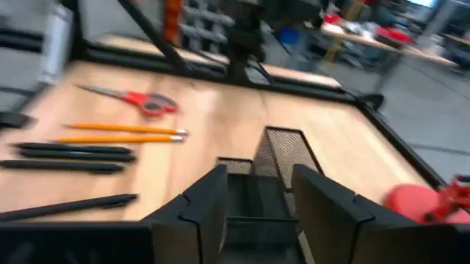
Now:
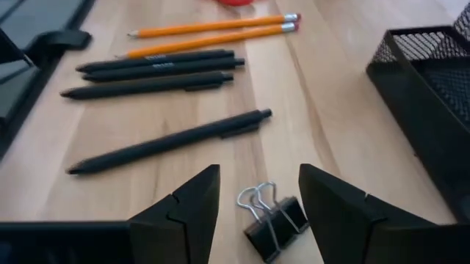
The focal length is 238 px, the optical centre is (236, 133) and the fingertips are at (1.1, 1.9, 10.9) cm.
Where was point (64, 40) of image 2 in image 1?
[7, 120]
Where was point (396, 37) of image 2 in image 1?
[221, 160]
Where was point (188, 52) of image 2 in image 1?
[100, 146]
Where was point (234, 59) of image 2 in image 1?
[129, 155]
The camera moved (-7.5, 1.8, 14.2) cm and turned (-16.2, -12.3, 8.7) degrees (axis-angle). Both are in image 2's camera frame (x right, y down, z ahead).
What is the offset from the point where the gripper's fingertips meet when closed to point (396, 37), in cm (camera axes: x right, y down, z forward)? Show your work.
Match in image 1: (221, 160)
Lens distortion: small
With the camera's turn undone = (221, 160) rotated by (16.2, 12.3, -8.7) degrees = (272, 90)
Disparity in x = 272 - 396 = -124 px
Pixels from centre = 272 - 236 = 36 px
Depth = (focal length · move right - pixels from centre · move ahead) / disparity = (238 · (-7.5) - 36 · 14.2) / (-124) = (-1785 - 511.2) / (-124) = -2296.2 / (-124) = 18.5 cm
Right of the camera ≈ 12.6 cm
Down from the camera ≈ -7.6 cm
Offset = (right, down, depth) - fingertips = (12.6, -7.6, 18.5) - (1.1, 1.9, 10.9) = (11.5, -9.5, 7.6) cm
If I closed now, would that point be between the fingertips? no
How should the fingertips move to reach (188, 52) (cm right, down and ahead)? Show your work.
Match in image 1: (100, 146)
Lens distortion: small
With the camera's turn undone = (100, 146) rotated by (16.2, 12.3, -8.7) degrees = (158, 95)
Disparity in y = 95 - 52 = 43 px
Pixels from centre = 95 - 133 = -38 px
Depth = (focal length · move down - pixels from centre · move ahead) / disparity = (238 · 1.8 - (-38) · 14.2) / 43 = (428.4 - (-539.6)) / 43 = 968 / 43 = 22.5 cm
Right of the camera = (x - centre x) · depth / focal length = (188 - 236) · 22.5 / 238 = -4.5 cm
Down from the camera = (y - centre y) · depth / focal length = (52 - 133) · 22.5 / 238 = -7.7 cm
Offset = (right, down, depth) - fingertips = (-4.5, -7.7, 22.5) - (1.1, 1.9, 10.9) = (-5.6, -9.6, 11.6) cm
If I closed now, would that point be between the fingertips? no
